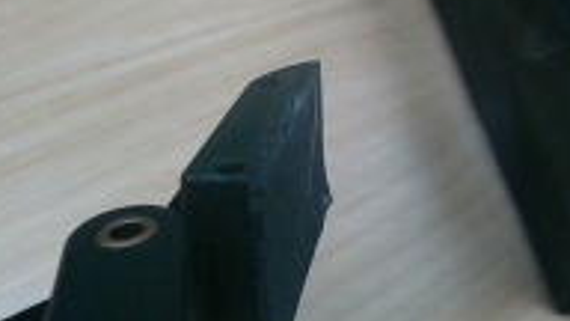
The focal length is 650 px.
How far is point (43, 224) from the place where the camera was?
0.661 feet

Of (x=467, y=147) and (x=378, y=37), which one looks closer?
(x=467, y=147)

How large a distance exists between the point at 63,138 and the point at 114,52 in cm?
3.5

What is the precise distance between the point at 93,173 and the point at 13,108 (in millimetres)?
37

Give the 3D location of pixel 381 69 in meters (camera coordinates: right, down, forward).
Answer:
(0.034, -0.032, 0.223)

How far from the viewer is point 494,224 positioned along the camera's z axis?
191 mm

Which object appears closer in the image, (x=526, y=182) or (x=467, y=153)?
(x=526, y=182)

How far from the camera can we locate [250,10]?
9.40 inches

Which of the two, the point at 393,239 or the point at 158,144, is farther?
the point at 158,144

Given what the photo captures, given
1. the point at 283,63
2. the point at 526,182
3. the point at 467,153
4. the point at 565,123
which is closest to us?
the point at 565,123

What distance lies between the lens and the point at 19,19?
0.241 meters

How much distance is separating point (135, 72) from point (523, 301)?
14.4cm

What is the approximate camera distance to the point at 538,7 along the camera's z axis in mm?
157

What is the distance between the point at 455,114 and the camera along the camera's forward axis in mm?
211

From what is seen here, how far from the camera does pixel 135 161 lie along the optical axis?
0.688ft

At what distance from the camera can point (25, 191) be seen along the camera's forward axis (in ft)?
0.680

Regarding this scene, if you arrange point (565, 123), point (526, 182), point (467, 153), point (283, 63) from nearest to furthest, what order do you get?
point (565, 123), point (526, 182), point (467, 153), point (283, 63)

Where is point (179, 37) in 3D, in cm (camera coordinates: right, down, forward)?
(-3.6, -4.3, 23.4)

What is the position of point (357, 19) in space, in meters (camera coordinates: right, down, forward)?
(0.027, -0.052, 0.235)

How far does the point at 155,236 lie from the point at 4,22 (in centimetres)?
19.3

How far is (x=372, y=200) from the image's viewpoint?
198 millimetres

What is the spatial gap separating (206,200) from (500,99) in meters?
0.135
